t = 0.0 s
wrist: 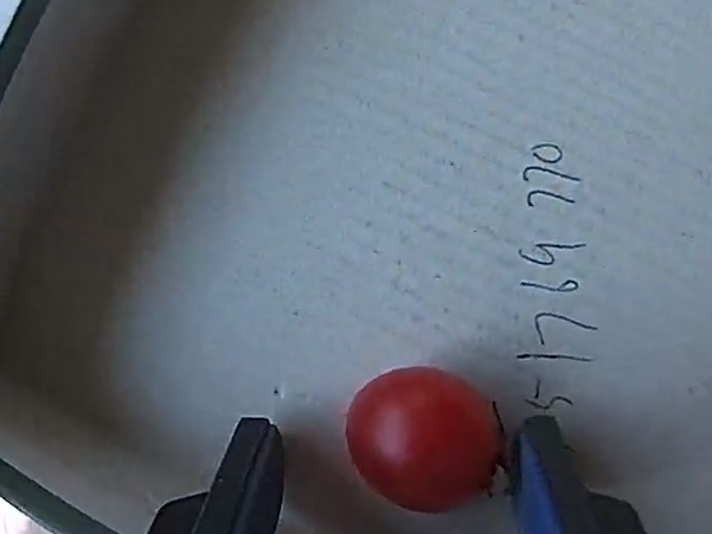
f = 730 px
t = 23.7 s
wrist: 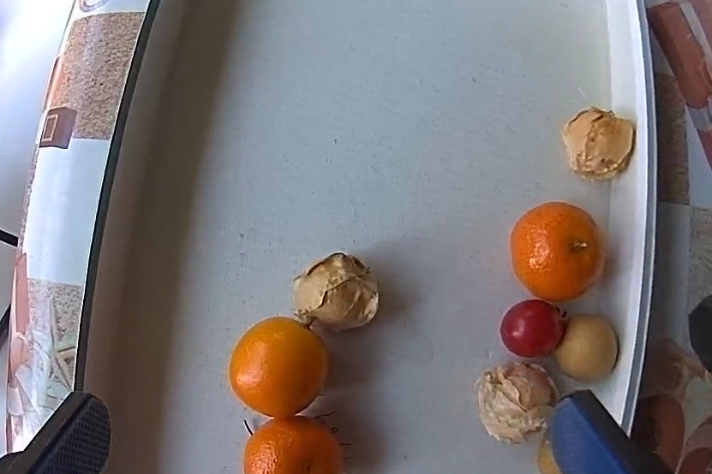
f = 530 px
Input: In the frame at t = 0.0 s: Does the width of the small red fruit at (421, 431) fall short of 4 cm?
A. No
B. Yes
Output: B.
